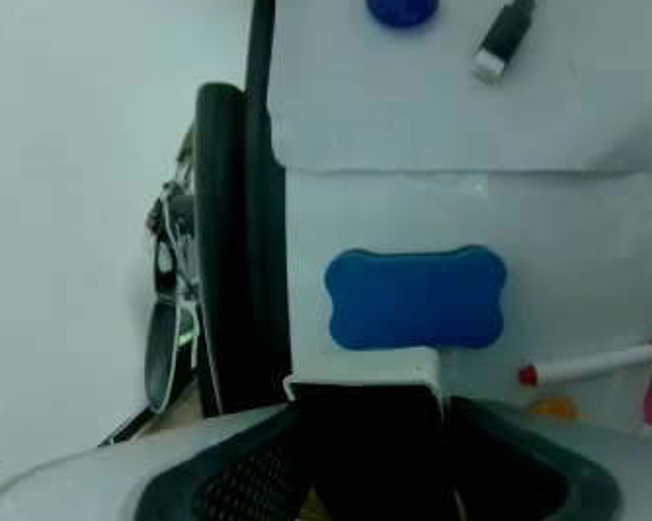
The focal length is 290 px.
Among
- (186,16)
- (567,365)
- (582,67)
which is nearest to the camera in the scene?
(582,67)

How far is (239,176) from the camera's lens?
4.83 inches

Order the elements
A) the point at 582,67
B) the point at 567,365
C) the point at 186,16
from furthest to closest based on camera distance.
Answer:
the point at 186,16 > the point at 567,365 > the point at 582,67

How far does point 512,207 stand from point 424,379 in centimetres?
7.8

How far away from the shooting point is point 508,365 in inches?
4.55

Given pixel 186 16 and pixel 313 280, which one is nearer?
pixel 313 280

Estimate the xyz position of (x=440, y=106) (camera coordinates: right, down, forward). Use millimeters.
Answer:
(43, -60, 101)

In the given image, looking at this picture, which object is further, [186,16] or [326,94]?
[186,16]

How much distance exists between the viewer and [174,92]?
1312 mm

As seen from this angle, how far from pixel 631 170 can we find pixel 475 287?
0.296 ft

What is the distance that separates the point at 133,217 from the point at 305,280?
1.513 meters

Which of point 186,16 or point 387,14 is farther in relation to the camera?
point 186,16

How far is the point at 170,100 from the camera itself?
4.326 ft

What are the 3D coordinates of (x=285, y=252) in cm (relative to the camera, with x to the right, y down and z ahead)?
(-1.8, -0.3, 13.2)

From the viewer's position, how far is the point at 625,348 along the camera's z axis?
9.9cm

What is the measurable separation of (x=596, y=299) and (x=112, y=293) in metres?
1.567

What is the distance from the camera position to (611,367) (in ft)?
0.322

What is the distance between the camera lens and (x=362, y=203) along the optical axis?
118 millimetres

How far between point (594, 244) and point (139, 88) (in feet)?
5.616

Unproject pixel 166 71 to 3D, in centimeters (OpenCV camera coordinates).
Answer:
(-83.5, -95.0, 128.8)

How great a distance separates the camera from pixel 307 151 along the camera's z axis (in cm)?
11.4

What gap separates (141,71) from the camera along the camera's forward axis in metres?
1.187
